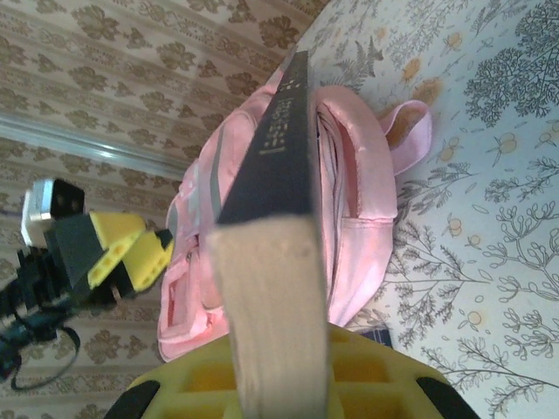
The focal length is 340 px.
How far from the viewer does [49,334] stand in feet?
0.974

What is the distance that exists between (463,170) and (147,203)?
2.607 feet

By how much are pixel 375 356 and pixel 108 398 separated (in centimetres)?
80.7

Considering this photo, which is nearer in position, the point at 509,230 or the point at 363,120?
the point at 509,230

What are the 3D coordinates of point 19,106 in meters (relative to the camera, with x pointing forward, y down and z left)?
(0.736, -0.224, 0.573)

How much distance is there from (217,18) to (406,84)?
37.9 cm

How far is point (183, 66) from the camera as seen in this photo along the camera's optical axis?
2.150ft

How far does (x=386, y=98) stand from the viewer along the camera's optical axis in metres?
0.357

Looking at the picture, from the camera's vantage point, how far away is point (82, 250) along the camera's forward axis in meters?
0.262

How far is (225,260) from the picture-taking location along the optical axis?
0.144 ft

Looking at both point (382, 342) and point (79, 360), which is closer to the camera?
point (382, 342)

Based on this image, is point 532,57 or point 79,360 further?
point 79,360

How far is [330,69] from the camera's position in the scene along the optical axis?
1.515 ft

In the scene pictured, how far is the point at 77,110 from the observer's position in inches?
29.60

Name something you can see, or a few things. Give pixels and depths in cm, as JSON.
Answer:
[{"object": "book", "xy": [284, 148], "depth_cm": 6.5}, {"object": "bag", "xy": [358, 201], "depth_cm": 28.6}]

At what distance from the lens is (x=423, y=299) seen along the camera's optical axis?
0.272m

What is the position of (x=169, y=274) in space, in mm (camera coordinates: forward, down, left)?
(528, 101, 176)

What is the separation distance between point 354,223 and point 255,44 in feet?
1.517
